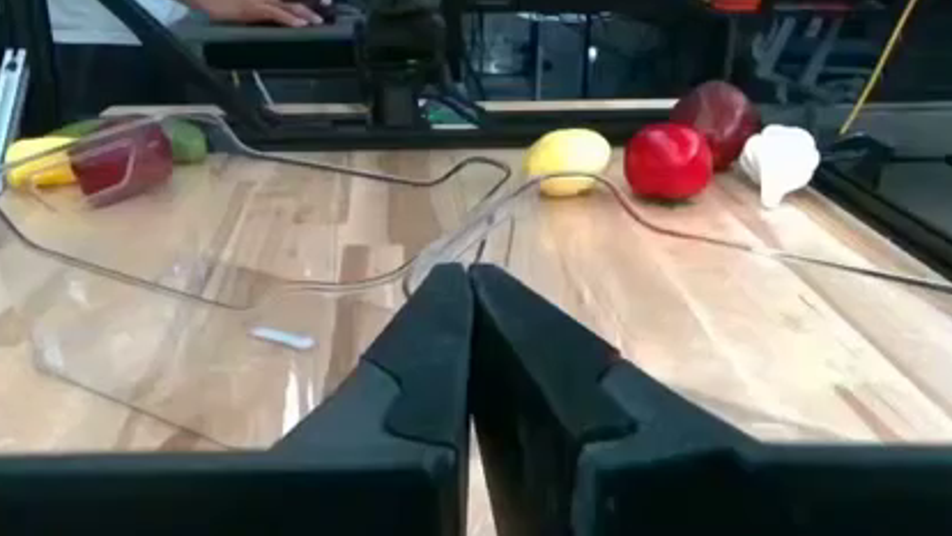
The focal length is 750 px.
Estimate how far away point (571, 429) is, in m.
0.061
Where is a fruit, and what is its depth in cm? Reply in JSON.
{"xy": [665, 155], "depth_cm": 60.9}
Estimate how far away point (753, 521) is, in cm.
3.6
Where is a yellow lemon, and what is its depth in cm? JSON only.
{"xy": [42, 173], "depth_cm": 64.7}
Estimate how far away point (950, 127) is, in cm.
349.5
